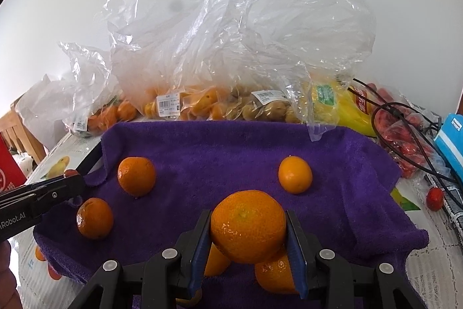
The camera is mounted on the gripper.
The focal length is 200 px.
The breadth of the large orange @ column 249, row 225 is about 4 centimetres.
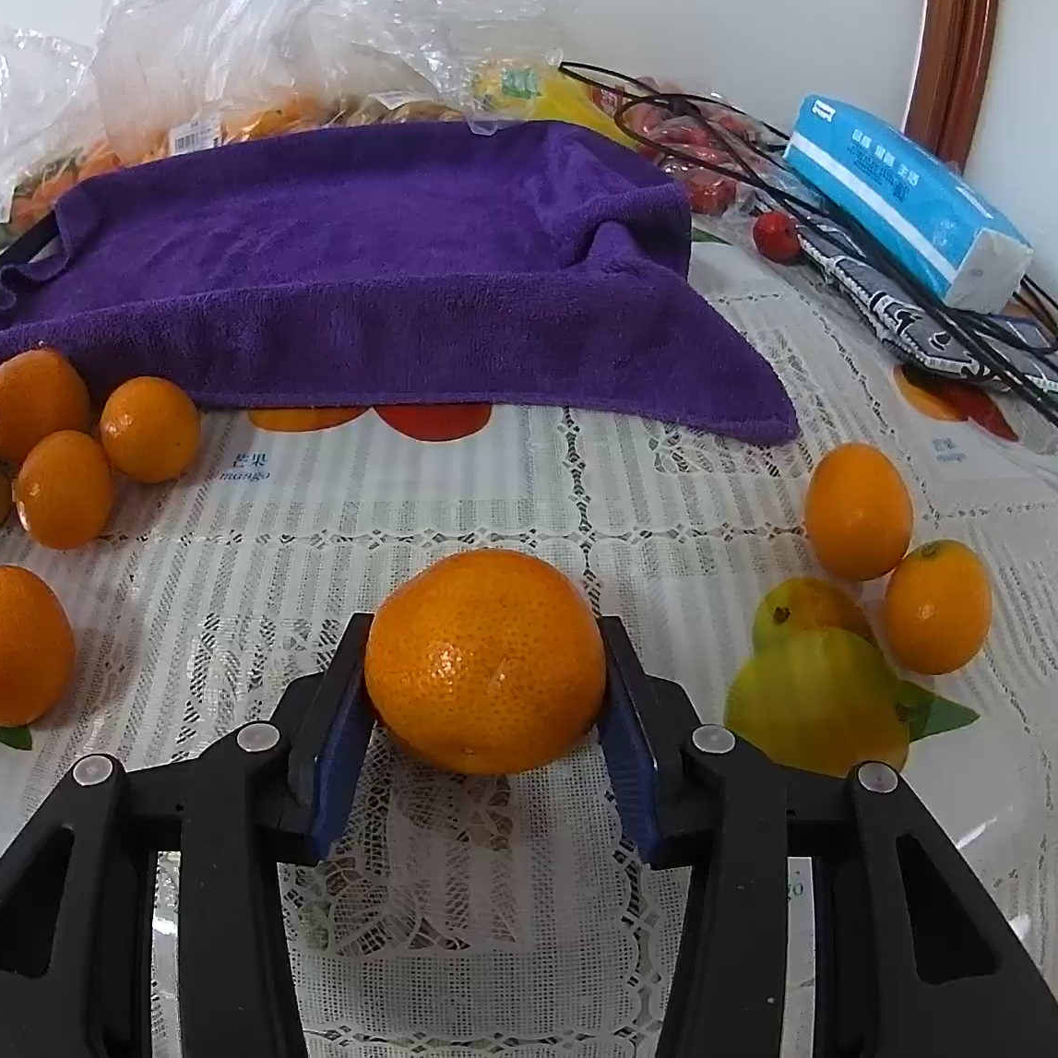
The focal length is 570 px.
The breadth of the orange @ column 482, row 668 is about 4 centimetres.
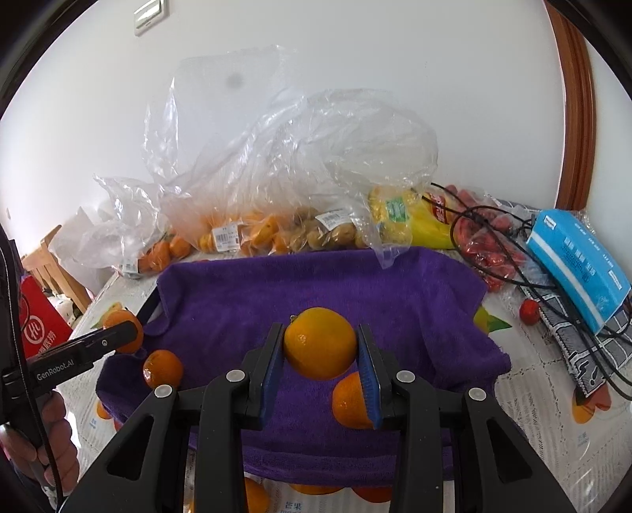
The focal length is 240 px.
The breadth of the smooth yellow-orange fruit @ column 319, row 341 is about 3 centimetres.
